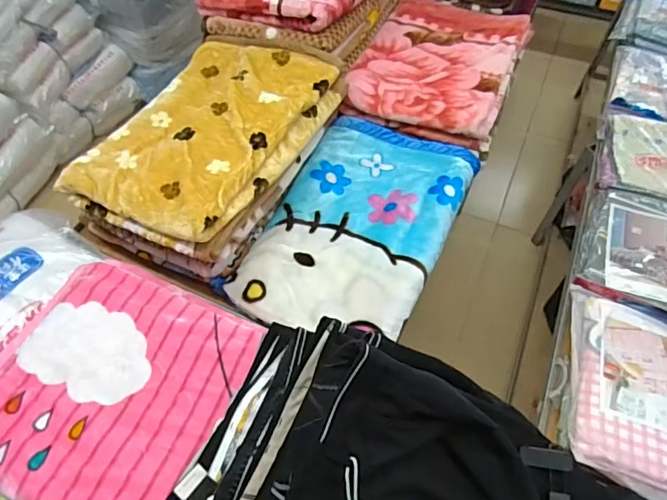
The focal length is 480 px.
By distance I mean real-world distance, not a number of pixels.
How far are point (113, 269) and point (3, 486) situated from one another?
0.468 meters

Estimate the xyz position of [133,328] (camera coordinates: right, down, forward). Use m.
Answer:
(-0.432, 0.170, 1.012)

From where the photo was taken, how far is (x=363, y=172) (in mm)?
1355

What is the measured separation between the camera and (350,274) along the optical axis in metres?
1.152

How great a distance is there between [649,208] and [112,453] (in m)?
1.356

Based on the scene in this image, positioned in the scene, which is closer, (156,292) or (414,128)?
(156,292)

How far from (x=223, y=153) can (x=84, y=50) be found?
1273 millimetres

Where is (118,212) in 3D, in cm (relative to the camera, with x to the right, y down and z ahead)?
(-49.5, -8.6, 107.7)

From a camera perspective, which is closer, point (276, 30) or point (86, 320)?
point (86, 320)

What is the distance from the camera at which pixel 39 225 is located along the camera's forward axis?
4.054ft

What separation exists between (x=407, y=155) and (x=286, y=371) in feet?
2.729

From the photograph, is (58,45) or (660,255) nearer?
(660,255)

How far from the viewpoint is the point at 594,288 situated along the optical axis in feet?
3.790

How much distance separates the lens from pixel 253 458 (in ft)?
2.120

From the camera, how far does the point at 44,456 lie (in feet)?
2.843

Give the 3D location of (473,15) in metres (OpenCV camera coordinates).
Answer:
(0.483, -0.816, 1.714)

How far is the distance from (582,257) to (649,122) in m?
0.549

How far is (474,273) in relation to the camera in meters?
1.749

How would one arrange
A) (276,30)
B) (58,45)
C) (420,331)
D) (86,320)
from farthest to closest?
(58,45)
(420,331)
(276,30)
(86,320)

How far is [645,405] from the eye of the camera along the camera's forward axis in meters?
1.000

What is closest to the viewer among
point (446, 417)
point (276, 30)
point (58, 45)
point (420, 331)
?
point (446, 417)

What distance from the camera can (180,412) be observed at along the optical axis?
0.926 meters

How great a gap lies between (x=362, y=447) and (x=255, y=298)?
0.649 meters
